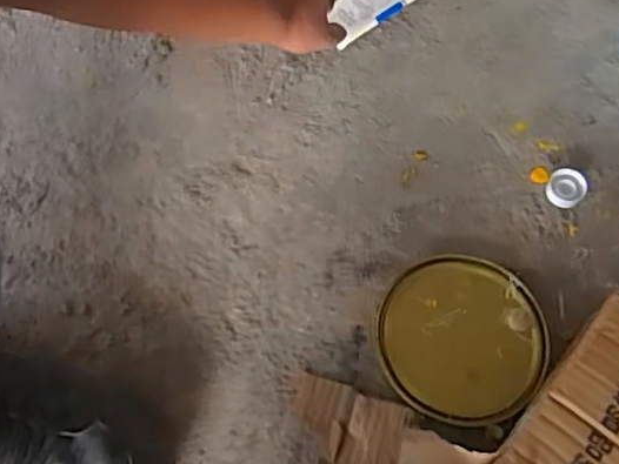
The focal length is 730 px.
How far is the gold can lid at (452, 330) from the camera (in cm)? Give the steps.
Edges: (376, 341), (549, 341)
True span ~ 14.7 cm
Span in the image = 549 - 376 = 173 px
Depth = focal length * true span / span in the image = 730 * 14.7 / 173 = 62.0 cm
